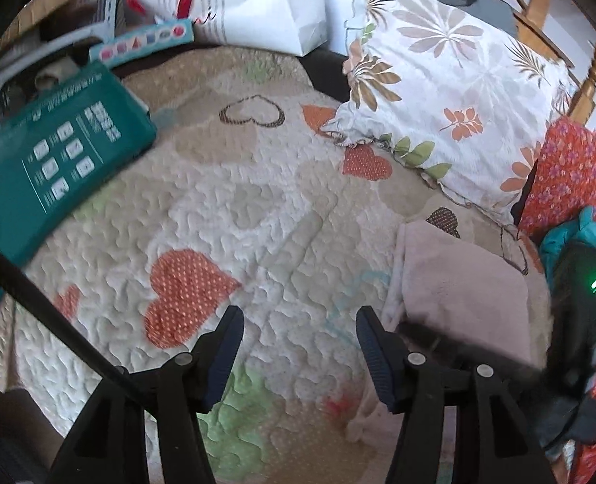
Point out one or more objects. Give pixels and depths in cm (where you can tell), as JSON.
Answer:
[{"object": "teal box", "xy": [61, 155]}, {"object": "small pale pink fleece garment", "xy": [458, 282]}, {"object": "floral pillow", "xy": [455, 91], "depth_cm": 29.0}, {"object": "heart-patterned quilt", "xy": [232, 202], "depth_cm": 25.6}]

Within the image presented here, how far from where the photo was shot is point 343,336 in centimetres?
20.8

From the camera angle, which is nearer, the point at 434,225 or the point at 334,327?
the point at 334,327

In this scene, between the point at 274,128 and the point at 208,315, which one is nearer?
the point at 208,315

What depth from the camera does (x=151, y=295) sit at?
0.598ft

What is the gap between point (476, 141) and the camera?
30.3 cm

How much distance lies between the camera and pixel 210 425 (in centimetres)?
13.6

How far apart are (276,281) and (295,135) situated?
23.5 cm

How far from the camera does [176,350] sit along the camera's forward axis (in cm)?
16.2

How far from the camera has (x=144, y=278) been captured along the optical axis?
0.613 ft

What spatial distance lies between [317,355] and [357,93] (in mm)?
399

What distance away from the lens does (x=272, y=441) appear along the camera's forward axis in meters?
0.139

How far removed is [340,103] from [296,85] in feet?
0.346

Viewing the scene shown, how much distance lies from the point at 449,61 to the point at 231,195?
1.372 feet

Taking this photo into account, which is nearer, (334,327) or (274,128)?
(334,327)

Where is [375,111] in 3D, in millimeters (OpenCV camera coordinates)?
(133, -224, 362)

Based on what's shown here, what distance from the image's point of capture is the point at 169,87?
0.308m

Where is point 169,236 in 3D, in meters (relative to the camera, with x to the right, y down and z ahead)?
(-0.125, -0.006, 0.215)
